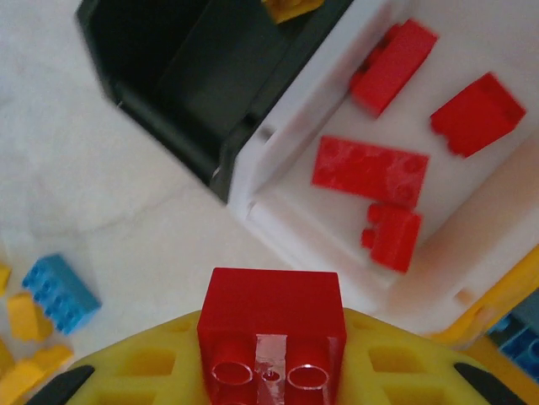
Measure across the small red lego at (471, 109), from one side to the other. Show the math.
Physical span ~ 3.2 cm
Opposite edges: (458, 93), (495, 140)
Span in the image = sqrt((495 - 458)**2 + (140 - 93)**2) = 60 px
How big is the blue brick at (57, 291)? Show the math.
Physical span ~ 6.4 cm
Opposite edges: (35, 264), (85, 324)
Span in the image = sqrt((85 - 35)**2 + (324 - 264)**2) = 78 px
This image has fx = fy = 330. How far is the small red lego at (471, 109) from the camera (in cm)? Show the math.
Distance from the camera = focal length * physical span / span in the image = 330 * 3.2 / 60 = 17.6 cm
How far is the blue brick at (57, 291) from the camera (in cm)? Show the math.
Distance from the camera = focal length * physical span / span in the image = 330 * 6.4 / 78 = 27.1 cm
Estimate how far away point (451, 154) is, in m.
0.20
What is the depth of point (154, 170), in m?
0.26
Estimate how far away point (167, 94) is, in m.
0.25
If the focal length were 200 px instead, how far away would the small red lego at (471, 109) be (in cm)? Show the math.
Distance from the camera = focal length * physical span / span in the image = 200 * 3.2 / 60 = 10.7 cm
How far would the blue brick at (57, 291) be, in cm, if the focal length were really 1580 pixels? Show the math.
Distance from the camera = focal length * physical span / span in the image = 1580 * 6.4 / 78 = 129.6 cm
